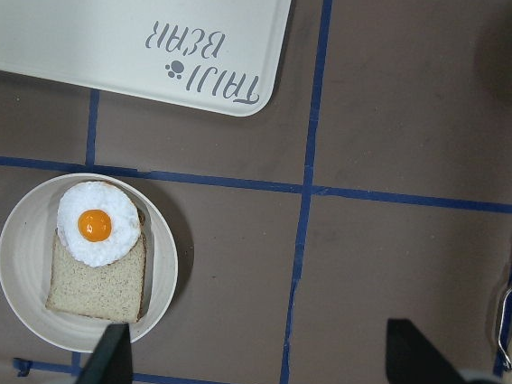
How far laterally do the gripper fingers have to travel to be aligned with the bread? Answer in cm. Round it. left 14 cm
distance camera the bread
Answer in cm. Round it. about 47 cm
